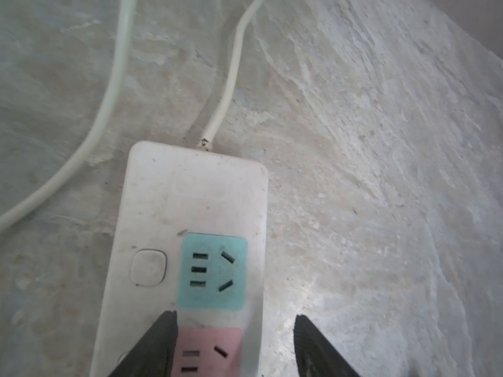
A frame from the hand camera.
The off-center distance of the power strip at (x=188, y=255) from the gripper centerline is 2 centimeters to the left.
